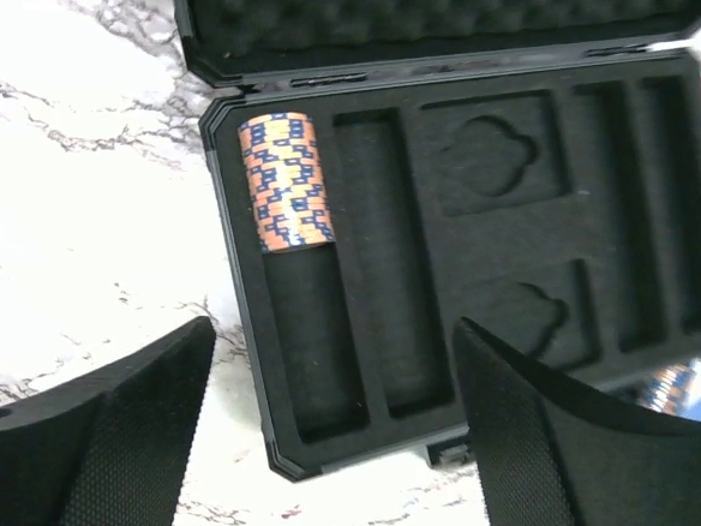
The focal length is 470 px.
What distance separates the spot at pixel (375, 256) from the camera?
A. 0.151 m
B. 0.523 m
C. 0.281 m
C
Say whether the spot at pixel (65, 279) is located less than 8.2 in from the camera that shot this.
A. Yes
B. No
B
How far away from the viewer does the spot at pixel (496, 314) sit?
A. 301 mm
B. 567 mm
A
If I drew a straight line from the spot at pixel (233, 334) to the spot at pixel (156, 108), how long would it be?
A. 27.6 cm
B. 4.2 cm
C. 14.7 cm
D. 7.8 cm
C
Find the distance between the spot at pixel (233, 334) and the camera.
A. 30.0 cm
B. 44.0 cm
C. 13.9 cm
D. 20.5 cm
A
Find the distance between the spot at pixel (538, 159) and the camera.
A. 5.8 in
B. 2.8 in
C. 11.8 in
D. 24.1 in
C
